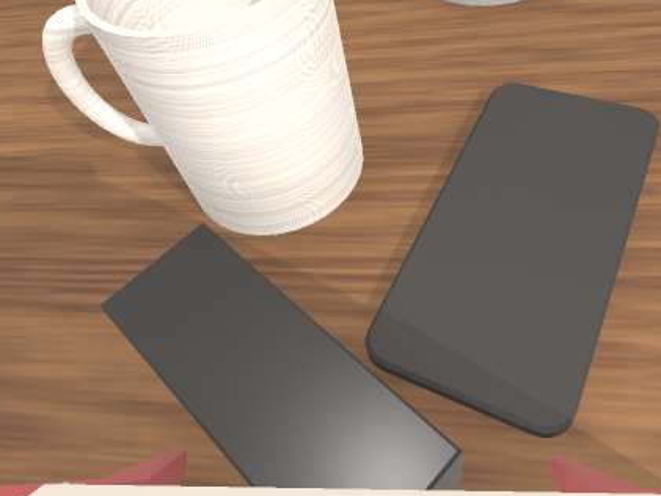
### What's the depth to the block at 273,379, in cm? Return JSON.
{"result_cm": 15.4}

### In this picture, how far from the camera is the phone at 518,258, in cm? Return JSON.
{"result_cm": 19.5}

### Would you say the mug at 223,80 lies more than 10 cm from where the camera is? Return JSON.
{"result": true}

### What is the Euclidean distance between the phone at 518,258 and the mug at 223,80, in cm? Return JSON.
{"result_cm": 11.9}

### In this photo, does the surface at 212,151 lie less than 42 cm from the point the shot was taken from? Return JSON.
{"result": true}

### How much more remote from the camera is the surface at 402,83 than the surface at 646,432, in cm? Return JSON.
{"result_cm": 10.9}

